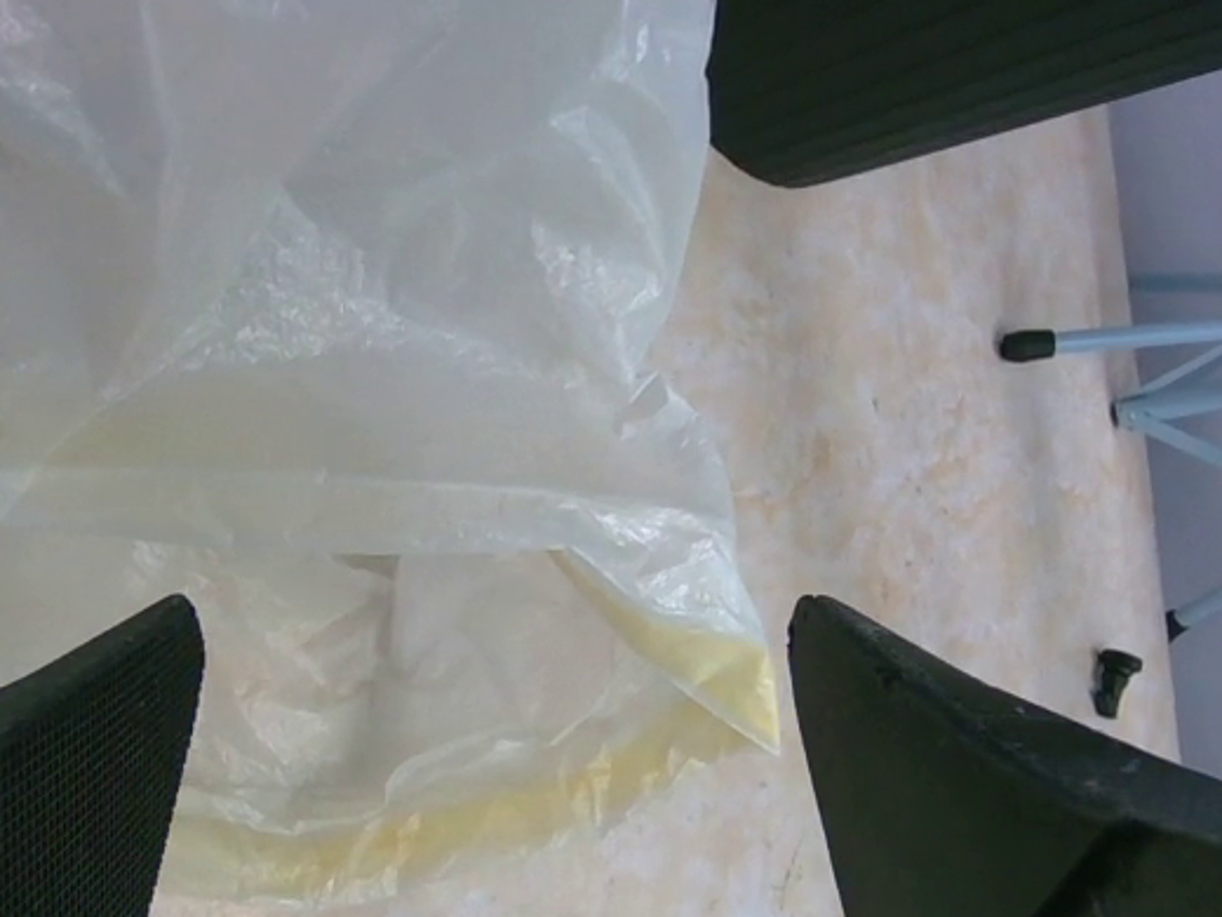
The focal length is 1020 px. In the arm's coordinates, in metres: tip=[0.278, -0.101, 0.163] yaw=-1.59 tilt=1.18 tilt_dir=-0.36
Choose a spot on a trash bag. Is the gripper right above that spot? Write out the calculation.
Trash bag: at (144, 233)
Spot straight below the gripper: (136, 648)
Offset right in the image ~ -0.045 m
Offset up in the image ~ 0.059 m
Image right, in the arm's axes = (cos(yaw), sin(yaw)) = (cos(-1.59), sin(-1.59)) = (-0.019, -1.000)
Image up, in the arm's axes = (-sin(yaw), cos(yaw)) = (1.000, -0.019)
Move = offset right * image right + offset up * image up = -0.045 * (-0.019, -1.000) + 0.059 * (1.000, -0.019) = (0.060, 0.044) m
Goal = tip + move = (0.278, -0.101) + (0.060, 0.044) = (0.338, -0.057) m
Length of the move = sqrt(0.060**2 + 0.044**2) = 0.074 m
Lined up (within 0.02 m)? 0.074 >= 0.02, so no
